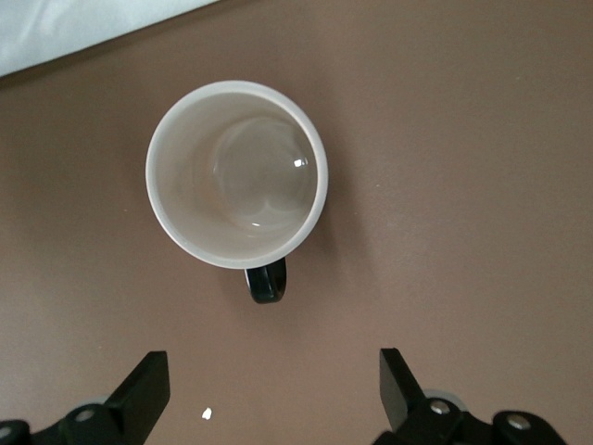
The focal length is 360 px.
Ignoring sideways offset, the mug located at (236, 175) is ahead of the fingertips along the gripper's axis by 116 mm.
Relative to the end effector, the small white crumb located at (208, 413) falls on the left.
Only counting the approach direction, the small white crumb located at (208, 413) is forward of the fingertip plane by 124 mm.
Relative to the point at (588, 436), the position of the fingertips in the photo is higher.
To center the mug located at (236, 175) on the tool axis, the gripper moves 35 mm to the left and 83 mm up.
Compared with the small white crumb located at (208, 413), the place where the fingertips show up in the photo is higher.
